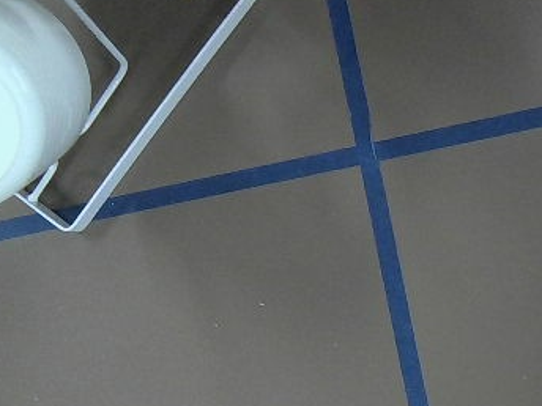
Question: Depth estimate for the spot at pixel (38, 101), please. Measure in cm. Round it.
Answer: It's about 24 cm away.

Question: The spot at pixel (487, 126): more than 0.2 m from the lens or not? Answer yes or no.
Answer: Yes.

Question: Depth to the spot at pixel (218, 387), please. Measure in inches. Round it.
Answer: I'd estimate 15 in.

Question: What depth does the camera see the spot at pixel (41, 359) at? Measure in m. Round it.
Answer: The depth is 0.39 m.

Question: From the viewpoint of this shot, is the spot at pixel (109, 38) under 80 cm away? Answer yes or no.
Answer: Yes.

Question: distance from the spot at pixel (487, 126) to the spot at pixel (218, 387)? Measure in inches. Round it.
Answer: They're about 7 in apart.

